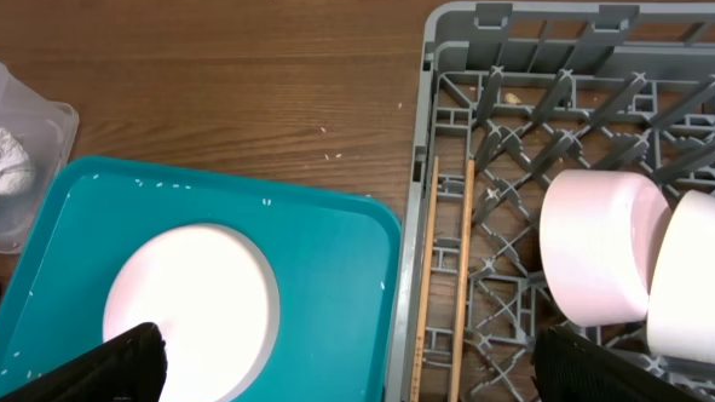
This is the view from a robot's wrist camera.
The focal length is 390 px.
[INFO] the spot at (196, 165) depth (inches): 17
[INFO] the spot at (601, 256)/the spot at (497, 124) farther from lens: spot at (497, 124)
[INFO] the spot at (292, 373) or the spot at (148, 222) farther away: spot at (148, 222)
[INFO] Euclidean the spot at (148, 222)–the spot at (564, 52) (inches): 18
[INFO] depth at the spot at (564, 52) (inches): 14
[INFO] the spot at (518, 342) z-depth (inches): 13
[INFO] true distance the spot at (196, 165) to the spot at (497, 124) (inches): 13
